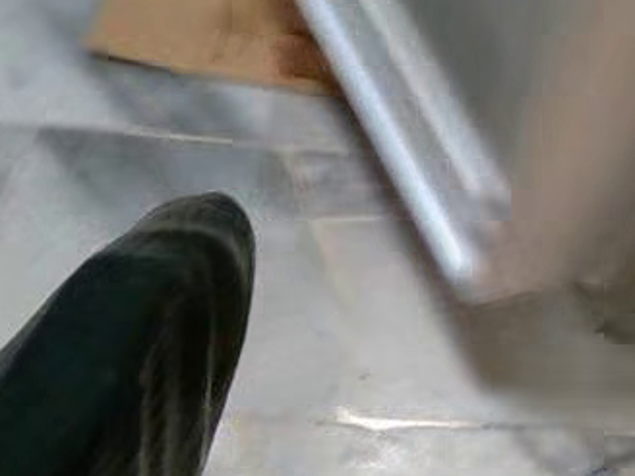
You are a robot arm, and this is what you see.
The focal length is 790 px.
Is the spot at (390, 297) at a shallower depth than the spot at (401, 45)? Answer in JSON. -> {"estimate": false}
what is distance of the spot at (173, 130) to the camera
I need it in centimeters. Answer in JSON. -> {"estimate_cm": 84.0}
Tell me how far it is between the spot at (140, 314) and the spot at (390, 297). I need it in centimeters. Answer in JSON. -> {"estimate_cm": 68.4}
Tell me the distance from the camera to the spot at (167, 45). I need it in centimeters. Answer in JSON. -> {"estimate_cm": 86.7}
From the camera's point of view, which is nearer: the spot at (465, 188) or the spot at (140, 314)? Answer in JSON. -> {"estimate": "spot at (140, 314)"}
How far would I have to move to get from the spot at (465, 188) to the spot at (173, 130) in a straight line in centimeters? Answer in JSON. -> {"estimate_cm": 51.9}
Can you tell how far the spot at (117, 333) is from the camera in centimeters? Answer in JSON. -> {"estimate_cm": 6.7}
